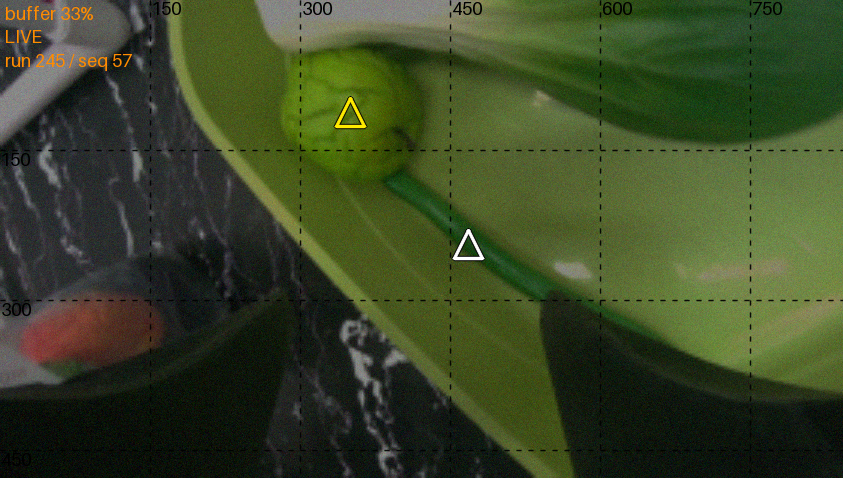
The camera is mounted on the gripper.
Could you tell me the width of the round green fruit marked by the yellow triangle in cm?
7.2
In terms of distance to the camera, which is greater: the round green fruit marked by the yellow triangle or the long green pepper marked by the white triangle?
long green pepper
